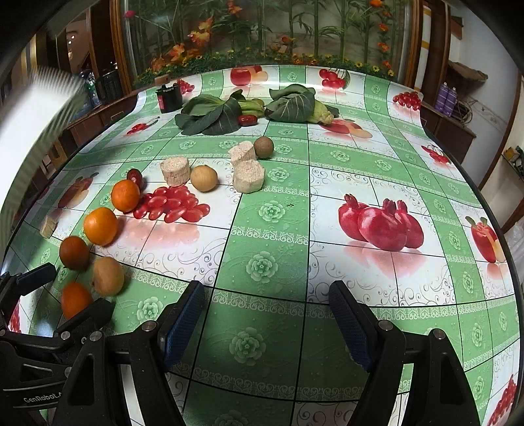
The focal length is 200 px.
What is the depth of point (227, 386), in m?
0.086
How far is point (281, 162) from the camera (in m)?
0.204
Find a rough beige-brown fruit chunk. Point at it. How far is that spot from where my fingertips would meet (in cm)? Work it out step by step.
Where the fingertips would meet: at (265, 288), depth ≈ 12.9 cm
Rough beige-brown fruit chunk: at (248, 175), depth ≈ 16.2 cm
Ahead = object depth - fingertip depth = 16.2 - 12.9 = 3.3 cm
Right of the fingertips ≈ -1.3 cm
Down from the fingertips ≈ -8.4 cm
Distance = sqrt(ahead^2 + right^2 + down^2) = sqrt(3.3^2 + (-1.3)^2 + (-8.4)^2) = 9.1 cm
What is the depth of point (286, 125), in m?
0.268
